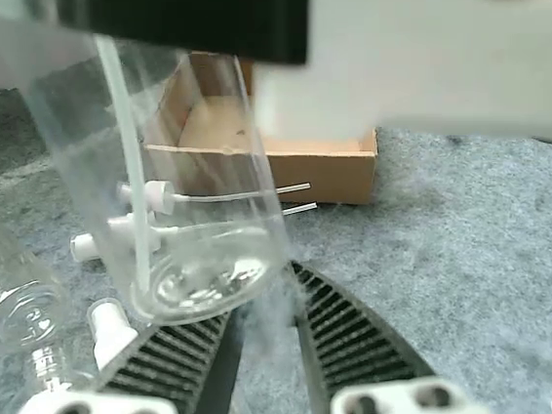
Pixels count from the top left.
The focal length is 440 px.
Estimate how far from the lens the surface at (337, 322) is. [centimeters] Somewhere near 10 cm.
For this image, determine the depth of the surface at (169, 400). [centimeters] Looks like 8 cm.
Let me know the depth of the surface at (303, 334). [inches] Estimated at 4 in.
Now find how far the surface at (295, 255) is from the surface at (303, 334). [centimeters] They're about 18 cm apart.
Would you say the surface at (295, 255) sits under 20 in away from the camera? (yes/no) Yes.
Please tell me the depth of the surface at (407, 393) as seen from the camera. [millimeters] That's 77 mm.
